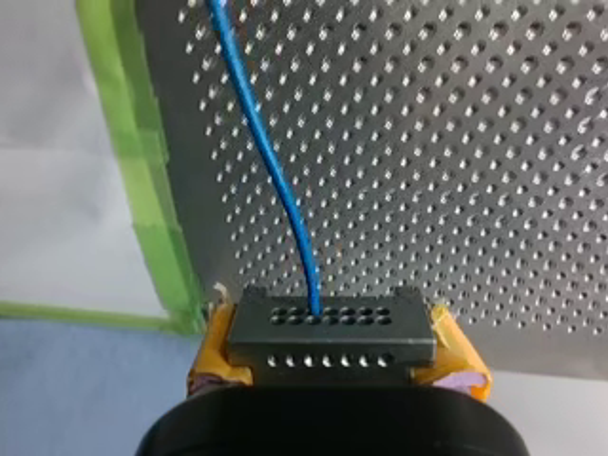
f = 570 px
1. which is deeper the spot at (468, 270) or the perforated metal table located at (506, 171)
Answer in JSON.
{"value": "spot at (468, 270)"}
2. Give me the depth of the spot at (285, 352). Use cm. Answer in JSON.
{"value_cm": 12.1}
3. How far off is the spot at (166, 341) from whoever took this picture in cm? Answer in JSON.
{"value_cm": 61.4}
